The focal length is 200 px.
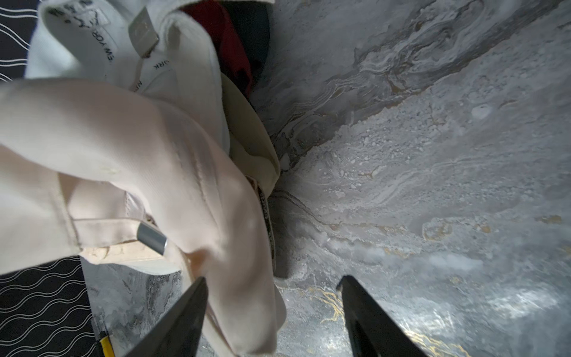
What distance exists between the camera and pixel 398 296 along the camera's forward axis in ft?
0.612

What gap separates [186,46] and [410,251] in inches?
9.41

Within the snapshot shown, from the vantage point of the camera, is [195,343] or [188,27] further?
[188,27]

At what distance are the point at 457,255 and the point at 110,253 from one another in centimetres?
27.1

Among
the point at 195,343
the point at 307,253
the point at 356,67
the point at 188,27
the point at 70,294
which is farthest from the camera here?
the point at 70,294

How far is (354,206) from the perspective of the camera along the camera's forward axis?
0.205m

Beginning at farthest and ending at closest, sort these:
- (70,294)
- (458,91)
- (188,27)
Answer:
(70,294) > (458,91) > (188,27)

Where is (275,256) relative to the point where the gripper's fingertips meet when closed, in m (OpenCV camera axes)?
(-0.003, 0.047, 0.162)

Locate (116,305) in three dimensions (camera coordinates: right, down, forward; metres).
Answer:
(-0.412, 0.314, 0.513)

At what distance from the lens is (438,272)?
0.171 m

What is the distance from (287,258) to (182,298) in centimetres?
18.4

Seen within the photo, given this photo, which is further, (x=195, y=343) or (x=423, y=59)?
(x=423, y=59)

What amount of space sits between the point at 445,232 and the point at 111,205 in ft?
0.841

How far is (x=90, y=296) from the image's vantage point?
609 mm

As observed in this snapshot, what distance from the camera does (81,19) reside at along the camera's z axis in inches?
5.56

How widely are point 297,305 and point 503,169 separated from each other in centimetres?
22.9

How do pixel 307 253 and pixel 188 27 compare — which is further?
pixel 307 253

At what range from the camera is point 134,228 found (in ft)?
0.456

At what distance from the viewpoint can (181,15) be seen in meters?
0.128

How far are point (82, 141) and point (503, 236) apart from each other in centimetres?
26.8

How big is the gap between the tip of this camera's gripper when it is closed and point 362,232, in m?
0.137

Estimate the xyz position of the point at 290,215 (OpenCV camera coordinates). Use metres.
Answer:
(0.017, 0.046, 0.244)

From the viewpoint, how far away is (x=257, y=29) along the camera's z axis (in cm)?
23.9

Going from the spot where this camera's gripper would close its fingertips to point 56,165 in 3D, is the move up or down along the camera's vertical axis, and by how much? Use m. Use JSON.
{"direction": "up", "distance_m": 0.054}

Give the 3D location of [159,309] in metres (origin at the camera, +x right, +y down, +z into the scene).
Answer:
(-0.237, 0.256, 0.404)

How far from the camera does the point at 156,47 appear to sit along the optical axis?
140mm

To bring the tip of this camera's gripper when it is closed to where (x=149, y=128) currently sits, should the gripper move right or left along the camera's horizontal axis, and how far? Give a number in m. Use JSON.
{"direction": "left", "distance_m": 0.061}
